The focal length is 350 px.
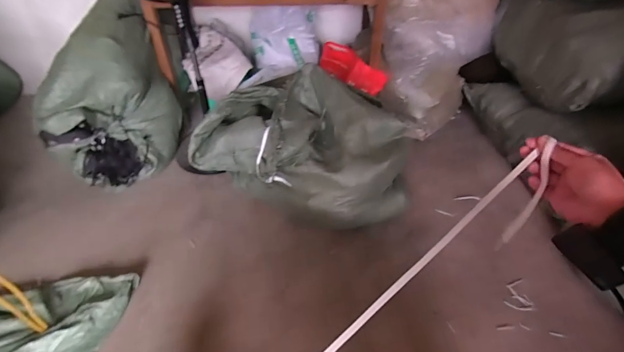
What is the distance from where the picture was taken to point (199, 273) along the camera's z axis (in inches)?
45.44

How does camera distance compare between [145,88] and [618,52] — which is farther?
[145,88]

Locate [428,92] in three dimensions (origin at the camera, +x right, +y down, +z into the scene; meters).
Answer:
(0.533, -0.382, 1.581)

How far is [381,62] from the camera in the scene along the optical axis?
5.267 ft

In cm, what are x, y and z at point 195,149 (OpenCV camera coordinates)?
(-39.1, -8.9, 115.8)

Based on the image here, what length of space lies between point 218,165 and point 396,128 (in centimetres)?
60.8

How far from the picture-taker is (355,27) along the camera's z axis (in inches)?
83.06

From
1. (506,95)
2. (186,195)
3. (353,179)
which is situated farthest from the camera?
(506,95)

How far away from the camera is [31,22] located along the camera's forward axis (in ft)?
5.628

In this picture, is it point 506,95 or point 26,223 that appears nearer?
point 26,223

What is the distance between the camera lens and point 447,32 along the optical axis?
154.4 centimetres

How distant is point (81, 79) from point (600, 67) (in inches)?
70.66

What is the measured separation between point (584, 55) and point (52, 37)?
236.1 centimetres

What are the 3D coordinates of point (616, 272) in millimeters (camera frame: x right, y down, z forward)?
(327, 104, 372)

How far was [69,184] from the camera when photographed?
1.348 meters

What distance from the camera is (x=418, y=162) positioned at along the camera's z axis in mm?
1816

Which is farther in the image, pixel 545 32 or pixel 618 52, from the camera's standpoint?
pixel 545 32

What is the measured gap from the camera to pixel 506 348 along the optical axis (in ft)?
3.074

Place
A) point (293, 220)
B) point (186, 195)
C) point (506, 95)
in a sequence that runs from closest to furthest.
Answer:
point (293, 220)
point (186, 195)
point (506, 95)

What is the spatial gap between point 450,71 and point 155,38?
129.7 centimetres

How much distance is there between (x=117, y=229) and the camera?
1.240m

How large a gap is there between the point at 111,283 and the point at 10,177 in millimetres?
930

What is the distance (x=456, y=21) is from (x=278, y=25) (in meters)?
0.793
